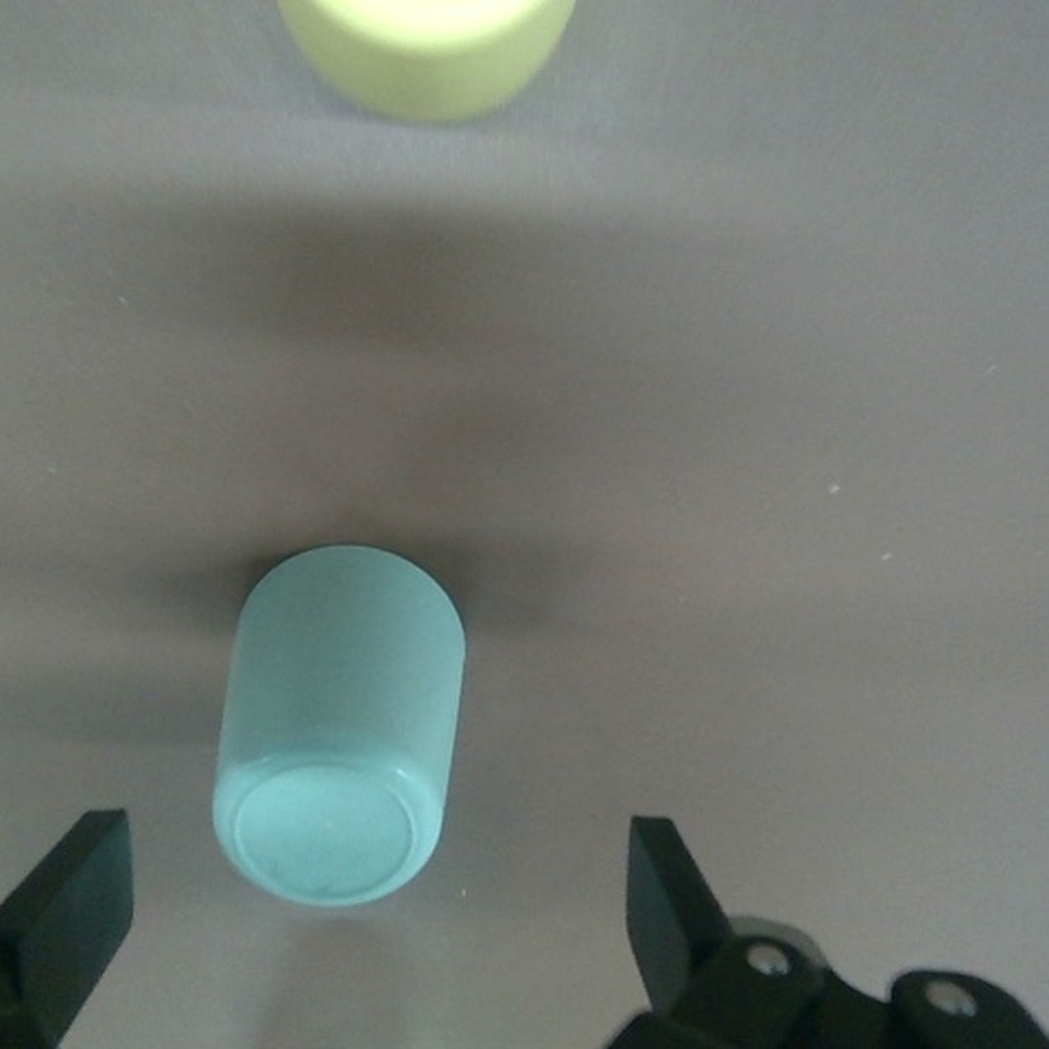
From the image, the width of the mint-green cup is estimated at 62mm.
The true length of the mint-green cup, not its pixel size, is 102mm.
